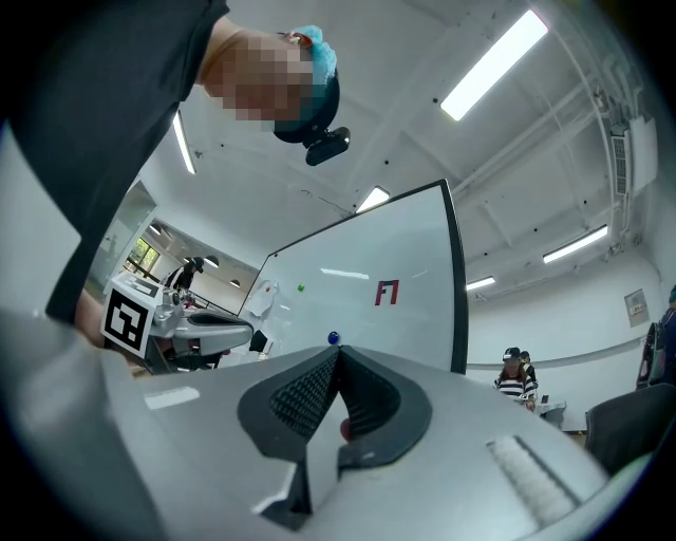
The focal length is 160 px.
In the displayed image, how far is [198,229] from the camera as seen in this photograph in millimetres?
3125

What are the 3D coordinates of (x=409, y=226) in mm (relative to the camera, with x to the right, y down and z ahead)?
(174, -103, 380)

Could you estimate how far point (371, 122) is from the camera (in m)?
1.701

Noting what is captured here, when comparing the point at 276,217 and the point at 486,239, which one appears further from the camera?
the point at 276,217

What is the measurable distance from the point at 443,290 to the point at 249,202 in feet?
14.730

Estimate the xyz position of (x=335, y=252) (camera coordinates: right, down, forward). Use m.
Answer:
(-0.018, -0.053, 0.550)

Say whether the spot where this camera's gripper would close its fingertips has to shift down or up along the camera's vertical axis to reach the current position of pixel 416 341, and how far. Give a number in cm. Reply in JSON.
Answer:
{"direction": "down", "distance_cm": 7.0}

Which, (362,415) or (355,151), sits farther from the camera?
(355,151)

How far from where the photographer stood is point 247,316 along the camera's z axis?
824 millimetres

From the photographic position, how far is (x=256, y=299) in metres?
0.822

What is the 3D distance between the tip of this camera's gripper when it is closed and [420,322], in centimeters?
20.6

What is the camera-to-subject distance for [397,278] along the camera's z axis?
0.329 meters

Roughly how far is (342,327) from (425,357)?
19.1 centimetres

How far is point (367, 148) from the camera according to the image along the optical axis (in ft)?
6.739

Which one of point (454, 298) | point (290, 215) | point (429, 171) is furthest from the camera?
point (290, 215)

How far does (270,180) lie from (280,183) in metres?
0.231

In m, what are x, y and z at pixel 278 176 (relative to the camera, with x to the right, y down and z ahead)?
(-1.289, -1.870, 2.926)

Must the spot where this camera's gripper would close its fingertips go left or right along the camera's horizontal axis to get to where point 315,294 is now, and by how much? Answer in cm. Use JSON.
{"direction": "left", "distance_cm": 7.3}

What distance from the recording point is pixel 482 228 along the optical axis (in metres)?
2.255

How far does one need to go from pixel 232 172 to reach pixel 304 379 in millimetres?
4366

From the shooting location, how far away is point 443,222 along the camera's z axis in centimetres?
31.7

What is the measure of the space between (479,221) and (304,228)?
12.070 ft

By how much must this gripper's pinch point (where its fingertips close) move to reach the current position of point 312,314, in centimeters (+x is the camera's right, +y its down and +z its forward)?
(-7.7, 8.6, 34.8)

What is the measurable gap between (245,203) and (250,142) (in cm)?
164.4

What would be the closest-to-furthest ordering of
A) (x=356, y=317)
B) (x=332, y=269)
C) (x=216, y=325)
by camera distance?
(x=216, y=325) < (x=356, y=317) < (x=332, y=269)

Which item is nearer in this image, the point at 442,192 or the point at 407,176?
the point at 442,192

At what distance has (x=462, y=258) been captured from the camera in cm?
25.1
